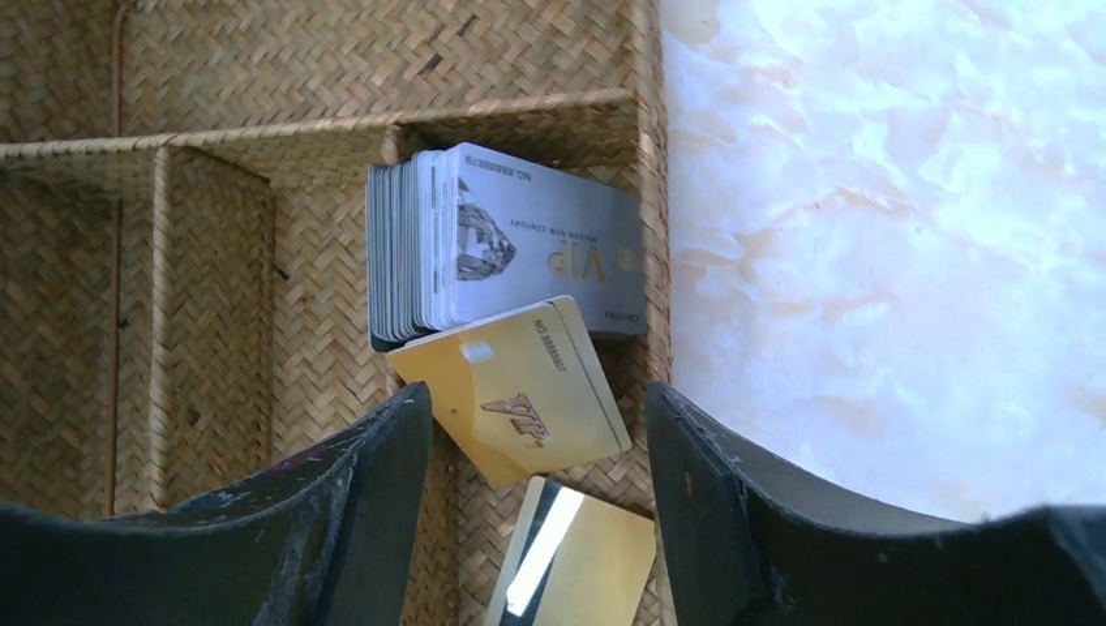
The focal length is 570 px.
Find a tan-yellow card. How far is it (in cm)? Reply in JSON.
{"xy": [582, 551], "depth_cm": 21.8}
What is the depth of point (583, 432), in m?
0.206
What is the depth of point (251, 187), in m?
0.236
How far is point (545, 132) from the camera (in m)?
0.196
